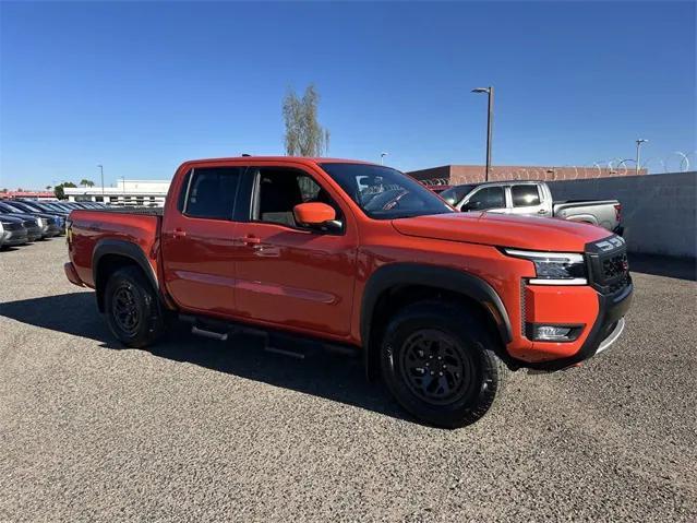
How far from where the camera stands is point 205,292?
193 inches

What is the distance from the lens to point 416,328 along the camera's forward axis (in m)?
3.70

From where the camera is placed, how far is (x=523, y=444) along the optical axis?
11.5 ft

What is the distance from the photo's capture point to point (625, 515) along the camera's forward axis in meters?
2.72

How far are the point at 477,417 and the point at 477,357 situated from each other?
1.49 feet

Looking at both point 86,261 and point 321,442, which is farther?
point 86,261

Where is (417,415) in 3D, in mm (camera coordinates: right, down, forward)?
(493, 1104, 3792)

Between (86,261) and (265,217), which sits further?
(86,261)

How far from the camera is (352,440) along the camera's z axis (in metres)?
3.57

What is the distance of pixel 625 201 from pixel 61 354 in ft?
45.2

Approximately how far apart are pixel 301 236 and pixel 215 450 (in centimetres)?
169

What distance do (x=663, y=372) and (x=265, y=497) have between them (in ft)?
12.4

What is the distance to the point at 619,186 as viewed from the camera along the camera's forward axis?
1444cm

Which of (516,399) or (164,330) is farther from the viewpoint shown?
(164,330)

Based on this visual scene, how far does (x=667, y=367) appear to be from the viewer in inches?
193

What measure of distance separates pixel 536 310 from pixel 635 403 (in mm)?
1552

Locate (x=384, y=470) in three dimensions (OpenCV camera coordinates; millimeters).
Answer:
(218, 1262, 3202)

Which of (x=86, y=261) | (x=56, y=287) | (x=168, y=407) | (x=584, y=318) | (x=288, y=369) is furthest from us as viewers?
(x=56, y=287)

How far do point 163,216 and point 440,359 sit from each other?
10.4 ft

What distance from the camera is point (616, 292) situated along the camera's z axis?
364 cm

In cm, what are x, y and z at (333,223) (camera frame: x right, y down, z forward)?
(-12, -29, 404)

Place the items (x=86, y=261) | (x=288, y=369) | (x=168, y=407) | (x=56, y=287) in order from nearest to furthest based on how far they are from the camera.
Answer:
(x=168, y=407) → (x=288, y=369) → (x=86, y=261) → (x=56, y=287)

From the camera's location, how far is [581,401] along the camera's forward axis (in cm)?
417
